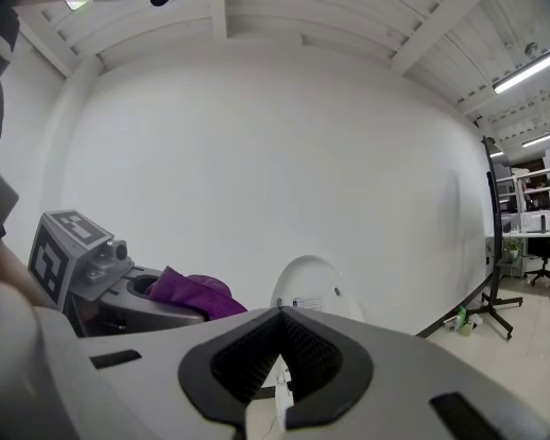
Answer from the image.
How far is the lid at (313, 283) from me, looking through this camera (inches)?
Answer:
Maybe 24.7 inches.
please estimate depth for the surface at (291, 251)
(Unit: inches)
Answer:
Looks like 28.9 inches.
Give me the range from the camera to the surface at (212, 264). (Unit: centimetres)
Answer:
I'd say 65.8 centimetres.
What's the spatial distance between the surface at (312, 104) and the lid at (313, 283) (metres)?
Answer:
Estimated: 0.984 metres.
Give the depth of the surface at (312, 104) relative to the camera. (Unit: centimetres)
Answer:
The surface at (312, 104) sits about 83.3 centimetres away.
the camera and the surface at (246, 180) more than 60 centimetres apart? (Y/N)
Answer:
Y
